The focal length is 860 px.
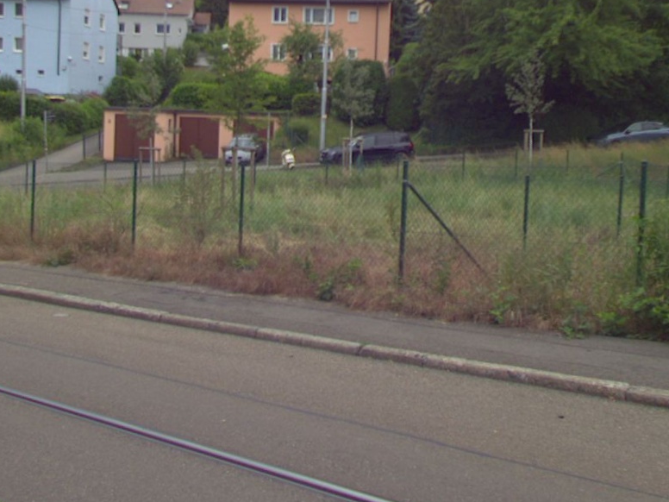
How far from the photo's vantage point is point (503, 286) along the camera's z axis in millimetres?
9078

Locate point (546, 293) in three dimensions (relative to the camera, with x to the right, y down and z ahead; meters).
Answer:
(2.02, 0.38, 8.55)

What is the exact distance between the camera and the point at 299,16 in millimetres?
64147

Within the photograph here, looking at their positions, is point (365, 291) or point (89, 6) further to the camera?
point (89, 6)

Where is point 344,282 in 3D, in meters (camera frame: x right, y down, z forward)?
(0.09, 0.32, 9.58)

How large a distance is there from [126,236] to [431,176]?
62.9 ft

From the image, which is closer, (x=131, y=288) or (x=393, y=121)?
(x=131, y=288)

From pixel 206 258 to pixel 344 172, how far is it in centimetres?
2149

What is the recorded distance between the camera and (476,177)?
102 feet

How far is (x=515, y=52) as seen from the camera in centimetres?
4032

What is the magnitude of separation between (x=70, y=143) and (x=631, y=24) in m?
34.2

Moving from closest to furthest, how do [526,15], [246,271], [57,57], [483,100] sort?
[246,271]
[526,15]
[483,100]
[57,57]

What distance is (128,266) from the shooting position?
11.5 meters

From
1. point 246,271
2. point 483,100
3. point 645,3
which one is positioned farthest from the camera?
point 645,3

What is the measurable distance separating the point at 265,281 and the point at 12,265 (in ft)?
16.4

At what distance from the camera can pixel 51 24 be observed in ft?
217

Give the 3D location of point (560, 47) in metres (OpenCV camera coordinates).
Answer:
(10.57, -9.31, 40.45)

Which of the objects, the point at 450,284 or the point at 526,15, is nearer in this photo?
the point at 450,284

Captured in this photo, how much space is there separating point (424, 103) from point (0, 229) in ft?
114

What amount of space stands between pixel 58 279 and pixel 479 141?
122 feet

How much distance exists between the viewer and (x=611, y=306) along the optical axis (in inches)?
328

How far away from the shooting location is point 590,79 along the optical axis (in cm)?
4018

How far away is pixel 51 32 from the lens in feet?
217
